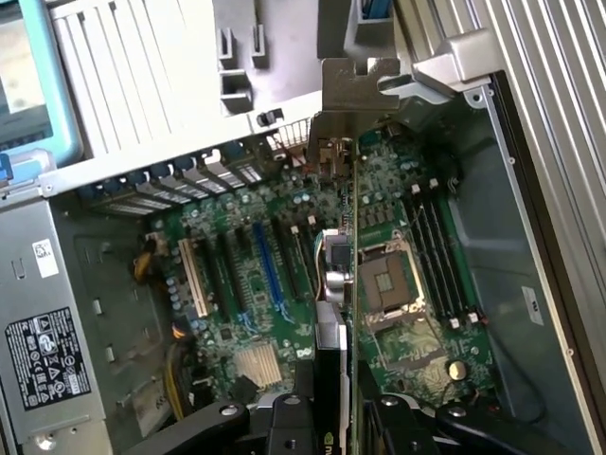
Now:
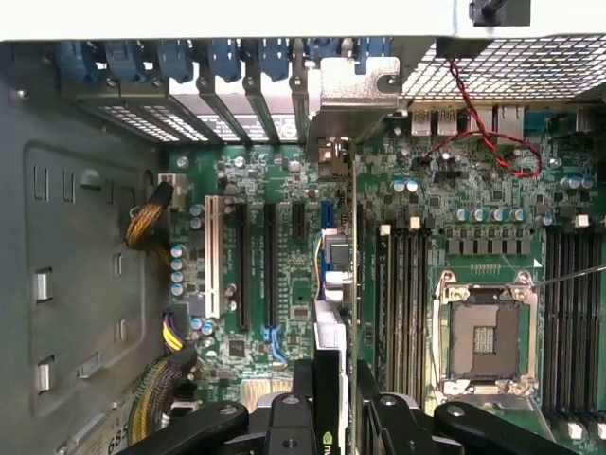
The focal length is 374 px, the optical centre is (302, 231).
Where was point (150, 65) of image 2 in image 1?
[124, 180]
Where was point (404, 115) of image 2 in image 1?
[284, 156]
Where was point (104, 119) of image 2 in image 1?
[106, 213]
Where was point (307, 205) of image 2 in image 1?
[244, 228]
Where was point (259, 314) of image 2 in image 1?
[234, 307]
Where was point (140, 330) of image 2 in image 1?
[158, 335]
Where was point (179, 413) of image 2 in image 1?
[199, 387]
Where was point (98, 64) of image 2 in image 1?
[97, 187]
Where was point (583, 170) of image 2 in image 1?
[412, 155]
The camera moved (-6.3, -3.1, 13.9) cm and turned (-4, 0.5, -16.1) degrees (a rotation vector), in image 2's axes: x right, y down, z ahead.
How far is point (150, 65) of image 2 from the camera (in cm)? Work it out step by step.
In image 1: (124, 180)
Lens distortion: small
Corrected for the turn = (124, 180) rotated by (4, -0.5, 16.1) degrees = (142, 104)
Parallax in y = 104 - 65 = 39 px
Pixels from centre = 104 - 231 = -127 px
Depth = (focal length * move down - pixels from centre * move ahead) / parallax = (374 * (-3.1) - (-127) * 13.9) / 39 = (-1159.4 - (-1765.3)) / 39 = 605.9 / 39 = 15.5 cm
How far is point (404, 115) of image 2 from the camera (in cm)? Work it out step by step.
In image 1: (284, 156)
Lens distortion: small
Corrected for the turn = (284, 156) rotated by (4, -0.5, 16.1) degrees = (306, 126)
Parallax in x = 306 - 404 = -98 px
Pixels from centre = 306 - 302 = 4 px
Depth = (focal length * move right - pixels from centre * move ahead) / parallax = (374 * (-6.3) - 4 * 13.9) / (-98) = (-2356.2 - 55.6) / (-98) = -2411.8 / (-98) = 24.6 cm
